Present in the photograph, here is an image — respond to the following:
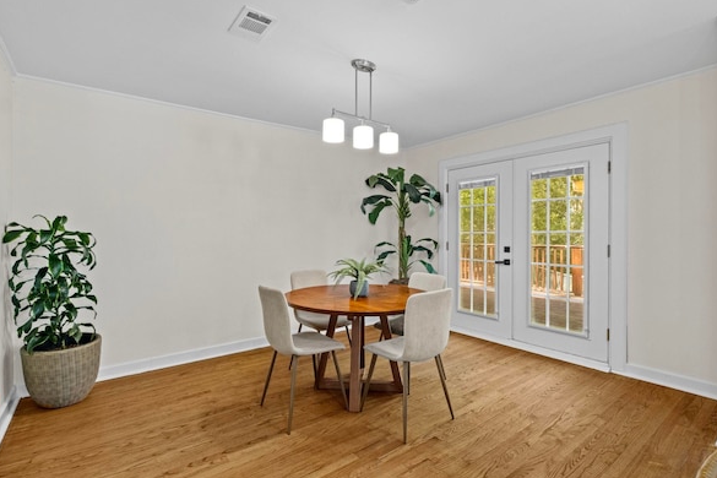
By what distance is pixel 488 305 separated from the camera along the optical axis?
4.38 metres

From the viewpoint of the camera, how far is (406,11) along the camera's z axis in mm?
2042

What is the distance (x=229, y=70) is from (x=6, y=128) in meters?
1.58

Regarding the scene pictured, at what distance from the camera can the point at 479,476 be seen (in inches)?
75.7

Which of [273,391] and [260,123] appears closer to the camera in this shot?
[273,391]

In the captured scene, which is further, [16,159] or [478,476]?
[16,159]

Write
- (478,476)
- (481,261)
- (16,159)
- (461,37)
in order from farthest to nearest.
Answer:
(481,261) → (16,159) → (461,37) → (478,476)

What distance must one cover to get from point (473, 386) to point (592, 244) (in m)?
1.72

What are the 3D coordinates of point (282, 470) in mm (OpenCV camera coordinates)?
(-393, 1201, 1997)

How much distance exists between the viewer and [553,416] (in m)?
2.52

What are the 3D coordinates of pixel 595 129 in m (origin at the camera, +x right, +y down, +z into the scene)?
(2.13, -0.99, 3.34)

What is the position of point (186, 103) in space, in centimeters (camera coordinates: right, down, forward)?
(-158, -125, 354)

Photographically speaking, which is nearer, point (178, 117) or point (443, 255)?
point (178, 117)

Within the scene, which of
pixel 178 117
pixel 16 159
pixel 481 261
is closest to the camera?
pixel 16 159

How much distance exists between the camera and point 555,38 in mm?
2303

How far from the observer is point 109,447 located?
7.33 feet

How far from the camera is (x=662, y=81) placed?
2909 mm

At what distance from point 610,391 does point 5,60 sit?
195 inches

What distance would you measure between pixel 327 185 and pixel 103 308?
2541mm

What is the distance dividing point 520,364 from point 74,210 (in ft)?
13.4

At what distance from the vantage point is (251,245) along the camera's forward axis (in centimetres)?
405

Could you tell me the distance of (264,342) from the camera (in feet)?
13.6

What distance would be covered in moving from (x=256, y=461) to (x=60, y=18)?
8.78ft
